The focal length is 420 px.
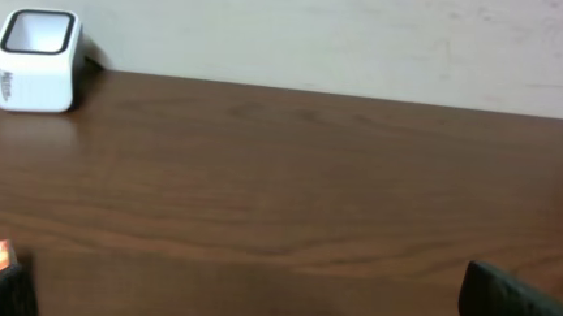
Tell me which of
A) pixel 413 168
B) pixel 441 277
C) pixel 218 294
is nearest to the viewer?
pixel 218 294

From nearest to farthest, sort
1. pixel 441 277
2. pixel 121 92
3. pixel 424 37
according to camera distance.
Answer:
pixel 441 277 → pixel 121 92 → pixel 424 37

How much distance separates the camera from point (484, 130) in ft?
1.976

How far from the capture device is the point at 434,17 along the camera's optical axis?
0.581 m

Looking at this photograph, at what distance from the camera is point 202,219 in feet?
1.172

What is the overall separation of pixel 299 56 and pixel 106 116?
0.274m

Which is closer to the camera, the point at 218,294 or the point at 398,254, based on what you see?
the point at 218,294

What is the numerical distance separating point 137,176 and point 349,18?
0.355 m

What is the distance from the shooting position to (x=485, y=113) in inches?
25.73

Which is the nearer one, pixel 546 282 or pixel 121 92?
pixel 546 282

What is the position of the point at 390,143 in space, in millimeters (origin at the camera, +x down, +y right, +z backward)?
(-18, 131, -527)

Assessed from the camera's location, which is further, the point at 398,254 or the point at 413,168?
the point at 413,168

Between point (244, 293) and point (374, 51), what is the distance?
1.370ft

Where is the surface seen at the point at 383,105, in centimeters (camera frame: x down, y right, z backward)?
(-7.5, 14.5, -62.2)

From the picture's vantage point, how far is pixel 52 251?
299mm

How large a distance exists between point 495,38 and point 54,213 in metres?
0.590

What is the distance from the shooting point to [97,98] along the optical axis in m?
0.511

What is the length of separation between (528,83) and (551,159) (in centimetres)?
13.9

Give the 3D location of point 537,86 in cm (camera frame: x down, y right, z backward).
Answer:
(-10.5, 37.1, -64.6)

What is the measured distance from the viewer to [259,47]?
1.915 feet

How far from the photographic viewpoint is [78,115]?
47.0 centimetres

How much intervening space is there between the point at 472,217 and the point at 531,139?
248mm

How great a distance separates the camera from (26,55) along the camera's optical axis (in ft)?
1.405
